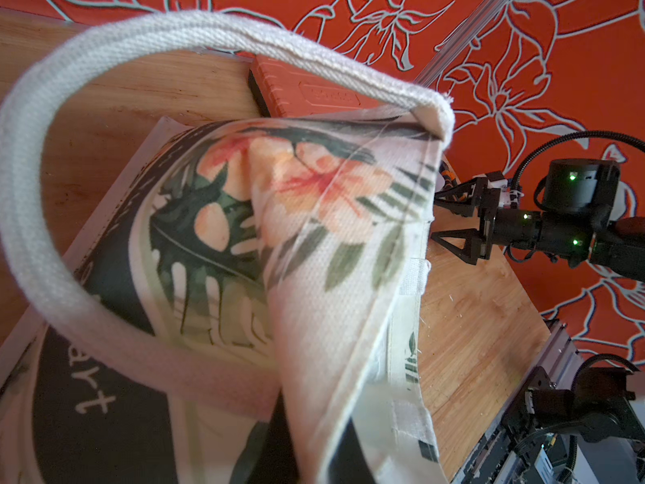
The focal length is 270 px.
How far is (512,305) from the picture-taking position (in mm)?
634

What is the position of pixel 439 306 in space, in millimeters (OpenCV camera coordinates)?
(207, 108, 504)

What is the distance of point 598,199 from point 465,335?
27.0 cm

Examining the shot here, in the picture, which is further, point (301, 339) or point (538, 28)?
point (538, 28)

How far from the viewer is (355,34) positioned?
602 mm

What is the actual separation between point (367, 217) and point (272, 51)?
0.065m

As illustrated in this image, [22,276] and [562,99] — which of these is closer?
[22,276]

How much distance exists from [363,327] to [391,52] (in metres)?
0.822

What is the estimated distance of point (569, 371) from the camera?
2.134ft

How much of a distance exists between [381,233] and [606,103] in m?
0.824

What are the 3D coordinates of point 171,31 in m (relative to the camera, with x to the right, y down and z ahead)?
(-0.048, -0.063, 0.082)

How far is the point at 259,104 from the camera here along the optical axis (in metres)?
0.458

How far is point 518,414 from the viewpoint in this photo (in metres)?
0.501

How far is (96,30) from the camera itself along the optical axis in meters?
0.078

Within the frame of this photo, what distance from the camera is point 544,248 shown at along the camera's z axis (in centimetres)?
43.2

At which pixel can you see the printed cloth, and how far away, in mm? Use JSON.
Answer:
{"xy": [333, 250], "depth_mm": 73}

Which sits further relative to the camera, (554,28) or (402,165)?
(554,28)

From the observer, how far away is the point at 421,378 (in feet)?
1.370
